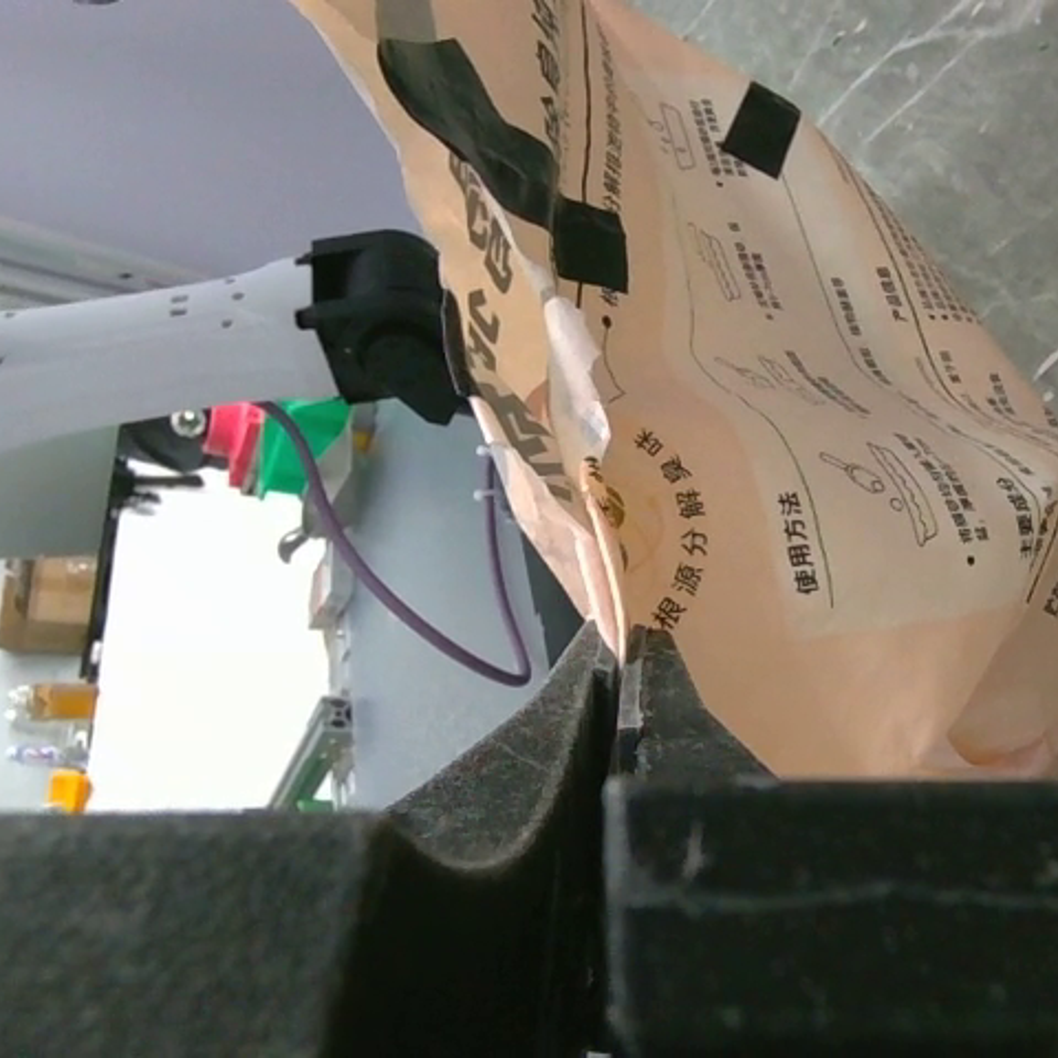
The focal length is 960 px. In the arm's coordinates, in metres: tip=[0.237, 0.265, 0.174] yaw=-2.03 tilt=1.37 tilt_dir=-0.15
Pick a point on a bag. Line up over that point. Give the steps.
Bag: pixel (799, 479)
Going straight down, the gripper lands at: (805, 667)
Gap right in the image: about -0.004 m
Gap up in the image: about 0.038 m
Image right, in the arm's axes = (cos(yaw), sin(yaw)) = (cos(-2.03), sin(-2.03)) = (-0.443, -0.896)
Image up, in the arm's axes = (-sin(yaw), cos(yaw)) = (0.896, -0.443)
Move = gap right * image right + gap up * image up = -0.004 * (-0.443, -0.896) + 0.038 * (0.896, -0.443) = (0.036, -0.013) m
Target = tip + move = (0.237, 0.265) + (0.036, -0.013) = (0.273, 0.252) m
Length of the move = sqrt(0.036^2 + (-0.013)^2) = 0.038 m
Lined up already (within 0.02 m)? 0.038 >= 0.02, so no
